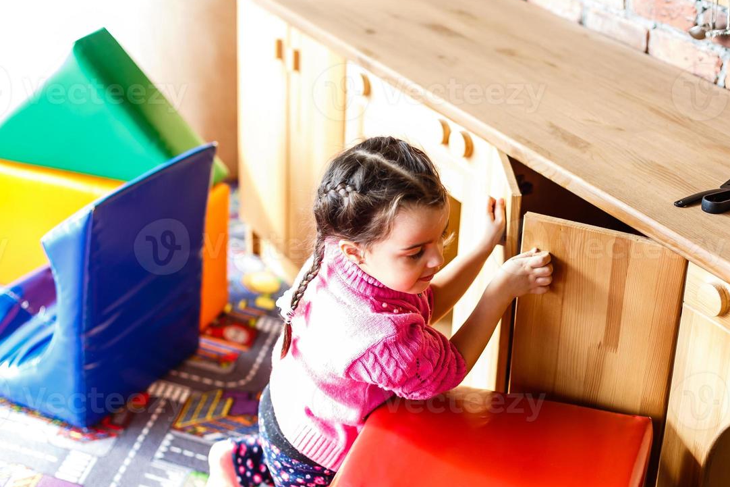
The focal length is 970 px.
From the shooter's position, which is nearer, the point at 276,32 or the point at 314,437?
the point at 314,437

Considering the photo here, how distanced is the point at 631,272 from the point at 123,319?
1.06 m

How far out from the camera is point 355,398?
140 centimetres

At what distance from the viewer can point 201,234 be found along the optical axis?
6.91 ft

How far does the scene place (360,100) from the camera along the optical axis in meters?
1.97

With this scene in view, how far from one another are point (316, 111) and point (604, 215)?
0.75 metres

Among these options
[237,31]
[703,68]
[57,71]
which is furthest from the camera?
[237,31]

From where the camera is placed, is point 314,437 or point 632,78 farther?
point 632,78

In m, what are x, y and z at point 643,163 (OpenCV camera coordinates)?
(0.41, -0.12, 1.43)

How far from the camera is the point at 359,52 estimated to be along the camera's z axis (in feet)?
6.11

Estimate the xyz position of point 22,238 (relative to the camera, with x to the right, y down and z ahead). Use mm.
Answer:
(-814, -12, 2318)

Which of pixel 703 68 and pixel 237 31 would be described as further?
pixel 237 31

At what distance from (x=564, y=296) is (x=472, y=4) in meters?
0.95

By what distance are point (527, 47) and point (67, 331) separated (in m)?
1.05

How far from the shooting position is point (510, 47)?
1900mm

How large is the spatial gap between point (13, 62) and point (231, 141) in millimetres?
668

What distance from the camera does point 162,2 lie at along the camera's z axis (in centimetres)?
278

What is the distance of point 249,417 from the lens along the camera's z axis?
2043 millimetres

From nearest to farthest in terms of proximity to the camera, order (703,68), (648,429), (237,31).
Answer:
(648,429) < (703,68) < (237,31)

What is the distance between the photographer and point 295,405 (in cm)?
147

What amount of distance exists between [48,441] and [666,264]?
1.29 meters

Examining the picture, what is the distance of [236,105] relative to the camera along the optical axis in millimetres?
2995

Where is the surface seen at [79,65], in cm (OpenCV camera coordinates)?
(-61, -38, 208)
